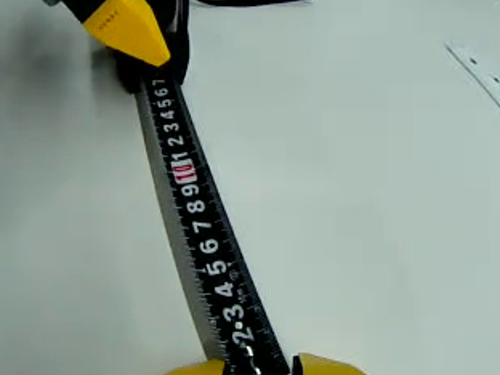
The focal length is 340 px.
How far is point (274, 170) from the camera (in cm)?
17.8
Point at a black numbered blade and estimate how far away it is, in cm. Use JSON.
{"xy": [236, 332], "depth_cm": 12.0}
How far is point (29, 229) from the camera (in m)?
0.135
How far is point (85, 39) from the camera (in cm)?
21.2
